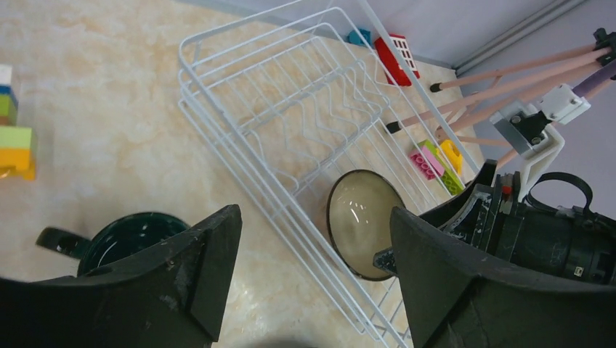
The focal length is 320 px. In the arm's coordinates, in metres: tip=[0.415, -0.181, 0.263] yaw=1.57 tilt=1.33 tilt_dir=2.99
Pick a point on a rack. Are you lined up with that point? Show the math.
Rack: at (289, 103)
Going straight down, the gripper lands at: (195, 268)
Offset right in the image ≈ 0.097 m
Offset up in the image ≈ 0.246 m
Image right, in the arm's axes = (cos(yaw), sin(yaw)) = (cos(1.57), sin(1.57)) = (0.001, 1.000)
Image up, in the arm's axes = (-sin(yaw), cos(yaw)) = (-1.000, 0.001)
Move = offset right × image right + offset up × image up = 0.097 × (0.001, 1.000) + 0.246 × (-1.000, 0.001) = (-0.246, 0.097) m
Target = tip + move = (0.415, -0.181) + (-0.246, 0.097) = (0.169, -0.084) m
Distance to move = √((-0.246)² + 0.097²) = 0.264 m
Lined up (within 0.02 m)? 0.264 ≥ 0.02, so no
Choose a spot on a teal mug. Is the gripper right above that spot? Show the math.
Teal mug: at (144, 228)
Going straight down, the gripper lands at: (195, 268)
Offset right in the image ≈ -0.062 m
Offset up in the image ≈ 0.019 m
Image right, in the arm's axes = (cos(yaw), sin(yaw)) = (cos(1.57), sin(1.57)) = (0.001, 1.000)
Image up, in the arm's axes = (-sin(yaw), cos(yaw)) = (-1.000, 0.001)
Move = offset right × image right + offset up × image up = -0.062 × (0.001, 1.000) + 0.019 × (-1.000, 0.001) = (-0.019, -0.062) m
Target = tip + move = (0.415, -0.181) + (-0.019, -0.062) = (0.396, -0.243) m
Distance to move = √((-0.019)² + (-0.062)²) = 0.065 m
Lined up (within 0.02 m)? 0.065 ≥ 0.02, so no
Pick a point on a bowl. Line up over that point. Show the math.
Bowl: at (365, 197)
Going straight down, the gripper lands at: (195, 268)
Offset right in the image ≈ 0.186 m
Offset up in the image ≈ 0.097 m
Image right, in the arm's axes = (cos(yaw), sin(yaw)) = (cos(1.57), sin(1.57)) = (0.001, 1.000)
Image up, in the arm's axes = (-sin(yaw), cos(yaw)) = (-1.000, 0.001)
Move = offset right × image right + offset up × image up = 0.186 × (0.001, 1.000) + 0.097 × (-1.000, 0.001) = (-0.097, 0.186) m
Target = tip + move = (0.415, -0.181) + (-0.097, 0.186) = (0.318, 0.005) m
Distance to move = √((-0.097)² + 0.186²) = 0.210 m
Already lined up (within 0.02 m)? 0.210 ≥ 0.02, so no
